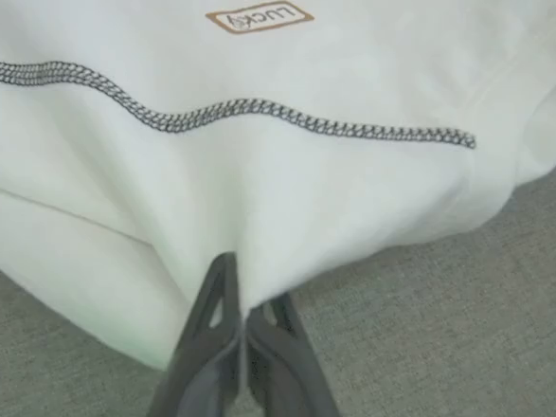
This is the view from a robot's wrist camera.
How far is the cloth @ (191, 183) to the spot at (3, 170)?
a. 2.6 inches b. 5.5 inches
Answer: a
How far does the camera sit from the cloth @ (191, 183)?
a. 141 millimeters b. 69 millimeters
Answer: a
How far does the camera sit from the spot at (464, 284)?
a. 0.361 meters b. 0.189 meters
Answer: b
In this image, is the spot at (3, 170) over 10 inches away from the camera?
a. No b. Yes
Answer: a
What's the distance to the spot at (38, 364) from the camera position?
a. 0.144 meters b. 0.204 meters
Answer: a
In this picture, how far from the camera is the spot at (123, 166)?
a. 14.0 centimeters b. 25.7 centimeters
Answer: a
